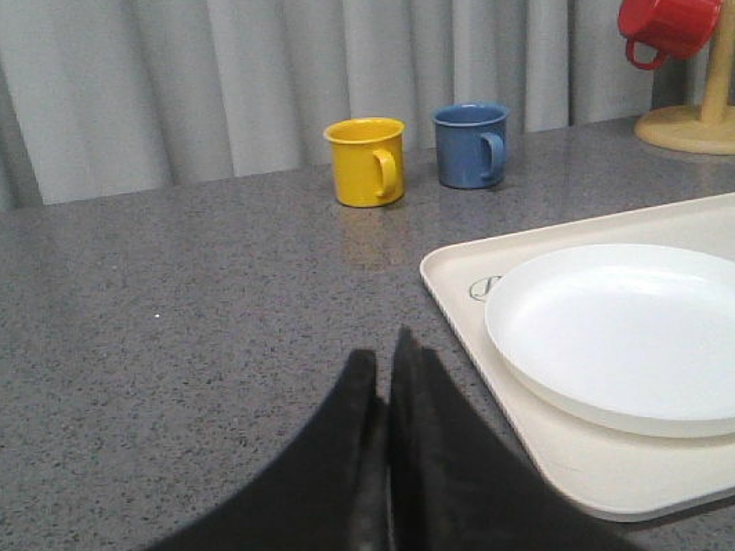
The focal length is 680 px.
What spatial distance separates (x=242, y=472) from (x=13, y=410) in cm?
16.3

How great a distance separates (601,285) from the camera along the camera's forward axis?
0.46 metres

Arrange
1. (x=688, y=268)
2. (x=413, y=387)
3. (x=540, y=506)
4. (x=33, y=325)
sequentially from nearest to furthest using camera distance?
1. (x=540, y=506)
2. (x=413, y=387)
3. (x=688, y=268)
4. (x=33, y=325)

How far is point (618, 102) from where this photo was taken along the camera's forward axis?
0.81 metres

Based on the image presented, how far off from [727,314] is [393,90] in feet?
1.48

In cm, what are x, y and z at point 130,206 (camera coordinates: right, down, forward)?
(-24.3, -7.2, 70.8)

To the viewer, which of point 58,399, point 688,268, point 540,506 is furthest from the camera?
point 688,268

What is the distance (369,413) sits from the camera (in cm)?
9.9

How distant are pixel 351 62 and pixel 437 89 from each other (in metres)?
0.11

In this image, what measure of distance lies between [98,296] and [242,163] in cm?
26.4

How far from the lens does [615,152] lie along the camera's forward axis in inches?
27.98

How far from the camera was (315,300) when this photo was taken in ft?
1.62

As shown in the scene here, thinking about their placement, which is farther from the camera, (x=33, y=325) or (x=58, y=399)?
(x=33, y=325)

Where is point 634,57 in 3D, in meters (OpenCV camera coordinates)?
(0.302, -0.247, 0.748)

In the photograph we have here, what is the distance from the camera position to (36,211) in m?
0.72

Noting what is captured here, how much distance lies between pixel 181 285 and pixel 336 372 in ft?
0.60

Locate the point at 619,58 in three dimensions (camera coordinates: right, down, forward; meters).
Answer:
(0.299, -0.257, 0.785)

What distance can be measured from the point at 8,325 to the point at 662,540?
1.471 feet

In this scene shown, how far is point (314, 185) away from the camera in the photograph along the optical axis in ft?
2.33

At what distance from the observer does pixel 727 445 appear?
32.5cm

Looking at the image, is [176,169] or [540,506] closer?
[540,506]

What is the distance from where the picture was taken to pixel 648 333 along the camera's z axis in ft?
1.34

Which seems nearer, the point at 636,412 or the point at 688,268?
the point at 636,412
